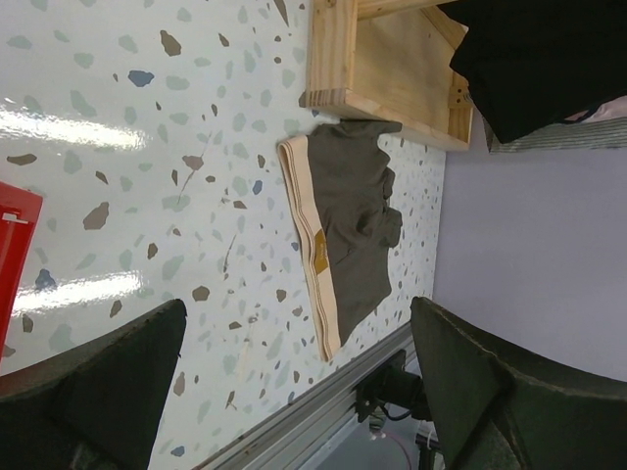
Figure out whether pixel 503,51 or pixel 150,294 is nearer the camera. Answer: pixel 150,294
What's nearer the camera in this picture, pixel 205,124 or pixel 374,428? Answer: pixel 205,124
What's the camera depth reading for pixel 255,327? Answer: around 40.6 centimetres
Give the depth of pixel 580,387 relative to the camera. Answer: around 6.2 centimetres
What's the camera depth reading for pixel 106,68? Answer: around 24.9 centimetres
Can you measure pixel 106,68 to pixel 150,294? Answer: around 16.3 centimetres
If I drew a straight line from pixel 580,387 to pixel 374,428, how long would it be? Answer: around 72.9 centimetres
